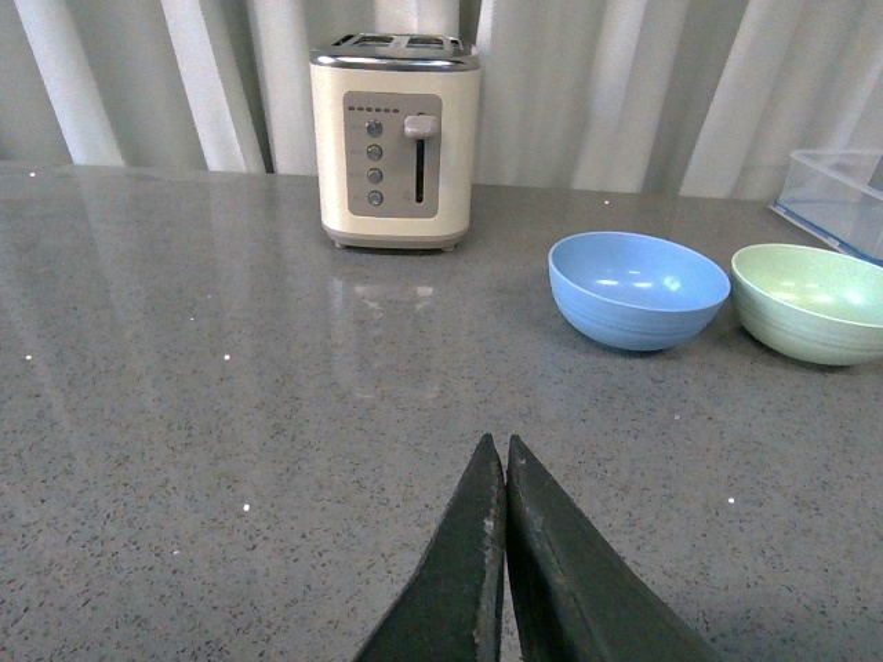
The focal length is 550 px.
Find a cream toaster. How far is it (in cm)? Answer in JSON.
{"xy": [393, 95], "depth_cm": 46.1}
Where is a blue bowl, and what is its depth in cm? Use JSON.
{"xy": [639, 293], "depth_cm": 46.7}
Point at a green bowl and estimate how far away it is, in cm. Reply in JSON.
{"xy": [835, 327], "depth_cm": 36.9}
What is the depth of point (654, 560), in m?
0.27
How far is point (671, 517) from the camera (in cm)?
28.9
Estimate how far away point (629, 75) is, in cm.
68.0
